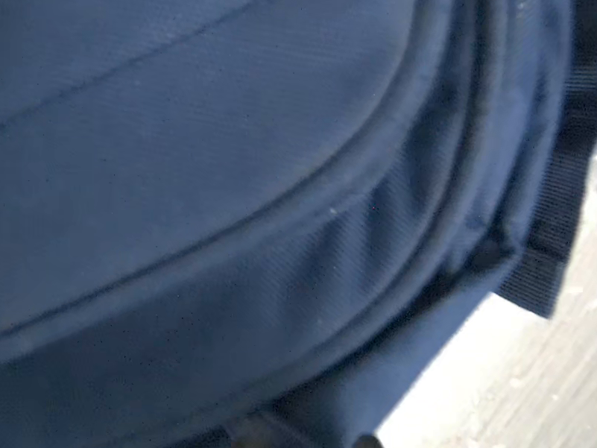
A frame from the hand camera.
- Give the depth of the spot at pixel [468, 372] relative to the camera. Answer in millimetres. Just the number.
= 179
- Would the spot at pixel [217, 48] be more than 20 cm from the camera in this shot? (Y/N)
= N
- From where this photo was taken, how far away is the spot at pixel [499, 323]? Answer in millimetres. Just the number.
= 176
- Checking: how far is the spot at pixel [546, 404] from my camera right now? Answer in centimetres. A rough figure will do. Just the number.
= 18
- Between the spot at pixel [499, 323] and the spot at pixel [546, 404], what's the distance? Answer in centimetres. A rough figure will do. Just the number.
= 3
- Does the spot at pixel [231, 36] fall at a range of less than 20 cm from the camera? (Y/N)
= Y
